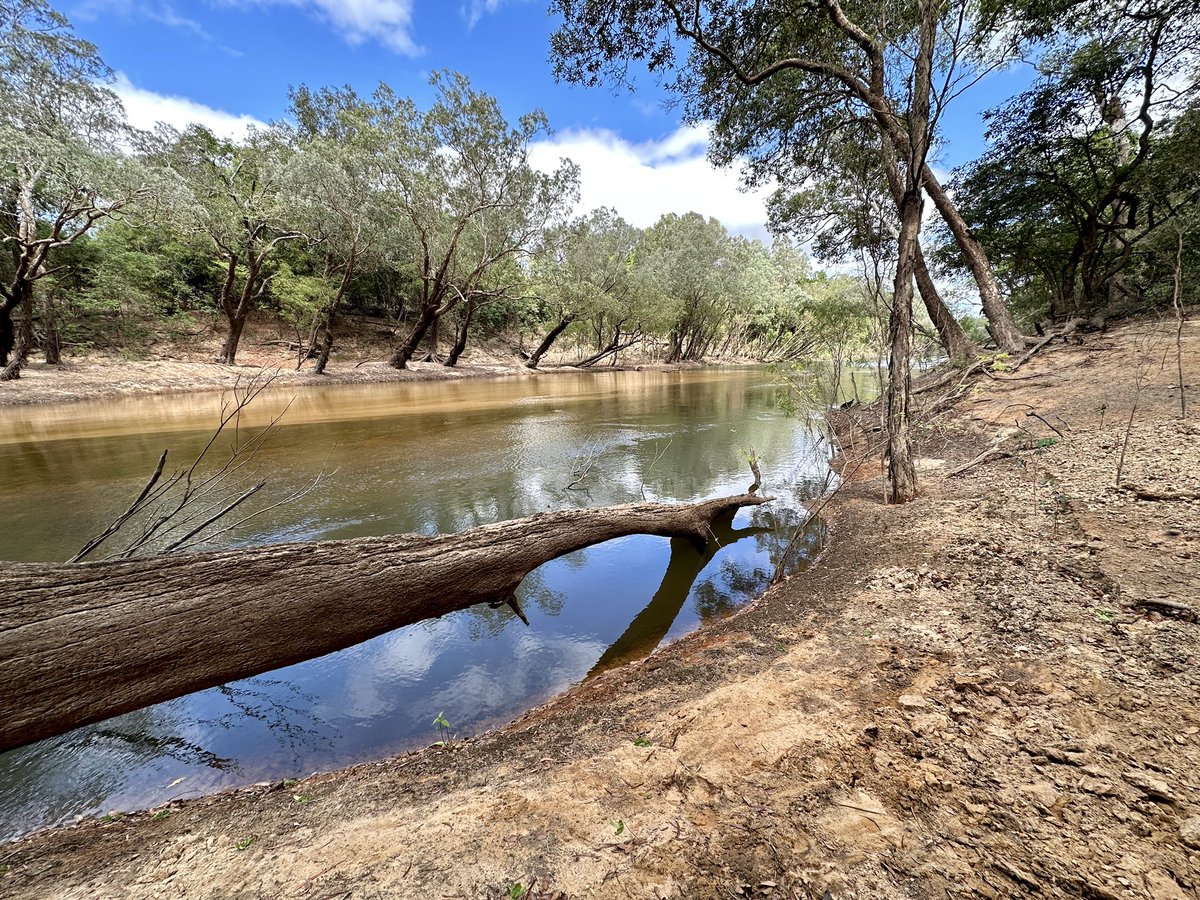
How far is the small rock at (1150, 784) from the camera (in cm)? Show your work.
Edges: (1131, 770), (1175, 800)
Physical size ≈ 18.0 cm
Size in pixels = sqrt((1175 - 1131)^2 + (800 - 770)^2) = 53 px
Focal length ≈ 460 px
Distance = focal length * physical size / size in pixels = 460 * 18.0 / 53 = 156.2 cm
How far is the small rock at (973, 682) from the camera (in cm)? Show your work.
Edges: (952, 680), (993, 680)
Physical size ≈ 20.6 cm
Size in pixels = 993 - 952 = 41 px
Distance = focal length * physical size / size in pixels = 460 * 20.6 / 41 = 231.1 cm
